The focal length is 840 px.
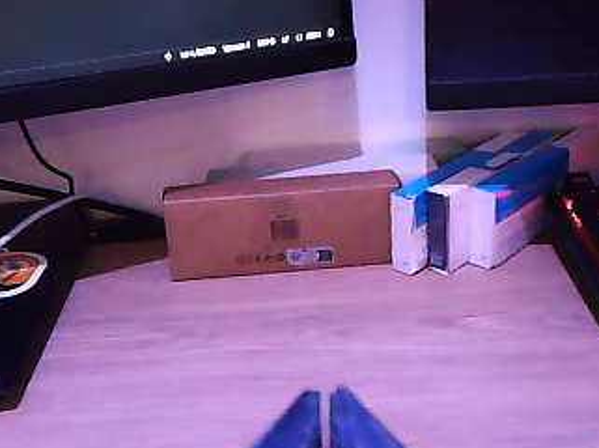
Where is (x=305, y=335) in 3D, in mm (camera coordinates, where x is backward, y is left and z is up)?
(-460, -3, -61)

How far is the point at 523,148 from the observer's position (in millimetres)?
560

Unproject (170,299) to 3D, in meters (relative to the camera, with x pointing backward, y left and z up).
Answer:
(-0.510, 0.078, -0.046)

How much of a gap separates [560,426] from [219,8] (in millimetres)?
278

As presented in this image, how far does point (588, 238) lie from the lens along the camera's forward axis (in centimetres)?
47.1

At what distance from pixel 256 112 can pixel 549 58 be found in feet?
0.645

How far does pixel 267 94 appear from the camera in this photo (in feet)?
1.823

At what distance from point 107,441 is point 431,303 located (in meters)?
0.198

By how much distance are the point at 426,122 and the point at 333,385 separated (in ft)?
0.710

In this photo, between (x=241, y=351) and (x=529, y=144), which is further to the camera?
(x=529, y=144)

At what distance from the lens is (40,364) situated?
0.450m

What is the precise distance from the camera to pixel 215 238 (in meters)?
0.518

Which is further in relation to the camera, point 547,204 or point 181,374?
point 547,204

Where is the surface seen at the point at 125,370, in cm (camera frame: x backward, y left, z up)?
(-44.1, 9.1, -7.7)

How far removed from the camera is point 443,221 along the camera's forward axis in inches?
19.87

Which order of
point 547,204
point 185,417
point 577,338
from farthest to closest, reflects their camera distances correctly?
point 547,204, point 577,338, point 185,417

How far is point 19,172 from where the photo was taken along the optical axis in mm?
583

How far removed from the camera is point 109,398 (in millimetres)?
419

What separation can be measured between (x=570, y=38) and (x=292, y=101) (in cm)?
18.5

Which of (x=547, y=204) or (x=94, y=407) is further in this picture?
(x=547, y=204)

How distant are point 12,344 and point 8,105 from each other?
0.409ft

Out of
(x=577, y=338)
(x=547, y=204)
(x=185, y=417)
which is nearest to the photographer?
(x=185, y=417)

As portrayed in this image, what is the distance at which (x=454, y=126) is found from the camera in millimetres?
563
